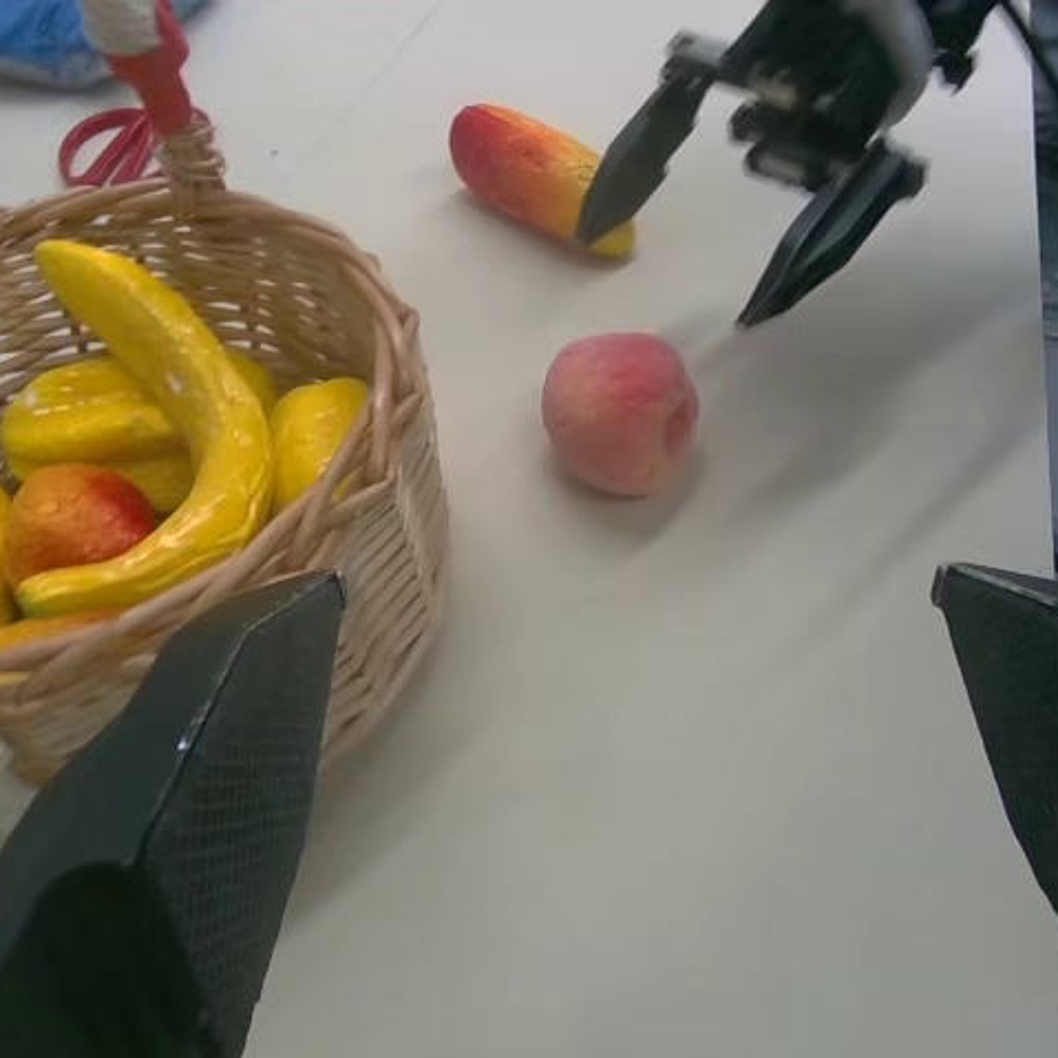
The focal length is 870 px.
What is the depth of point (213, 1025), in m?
0.063
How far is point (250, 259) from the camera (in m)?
0.307
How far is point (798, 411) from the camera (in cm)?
35.6
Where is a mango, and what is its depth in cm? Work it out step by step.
Position in the image: (537, 173)
Endpoints: (525, 226), (567, 133)
Size in the image = sqrt((567 - 525)**2 + (226 - 133)**2) = 102 px
Real size ~ 4.7 cm
Depth = focal length * real size / size in the image = 870 * 4.7 / 102 = 40.1 cm
